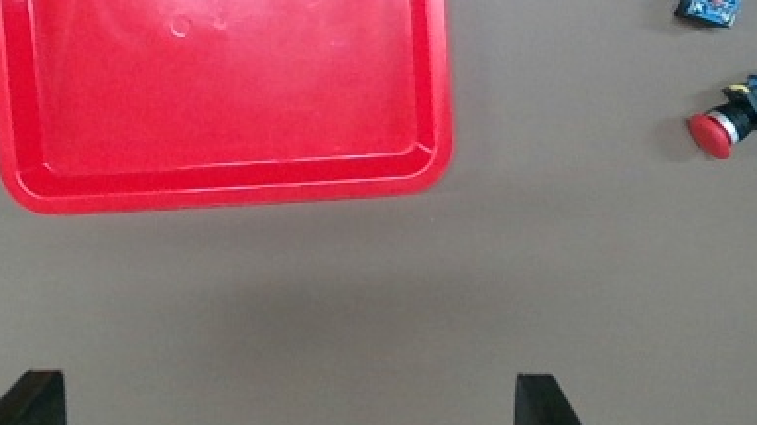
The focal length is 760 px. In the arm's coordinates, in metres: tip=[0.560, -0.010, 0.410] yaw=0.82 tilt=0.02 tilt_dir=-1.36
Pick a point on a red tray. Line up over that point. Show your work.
Red tray: at (213, 8)
Going straight down, the gripper lands at: (335, 124)
Gap right in the image: about -0.090 m
Gap up in the image: about 0.089 m
Image right, in the arm's axes = (cos(yaw), sin(yaw)) = (cos(0.82), sin(0.82)) = (0.682, 0.731)
Image up, in the arm's axes = (-sin(yaw), cos(yaw)) = (-0.731, 0.682)
Move = gap right * image right + gap up * image up = -0.090 * (0.682, 0.731) + 0.089 * (-0.731, 0.682) = (-0.126, -0.005) m
Target = tip + move = (0.560, -0.010) + (-0.126, -0.005) = (0.434, -0.015) m
Length of the move = sqrt((-0.126)^2 + (-0.005)^2) = 0.126 m
Lined up to begin with (within 0.02 m)? 0.126 >= 0.02, so no
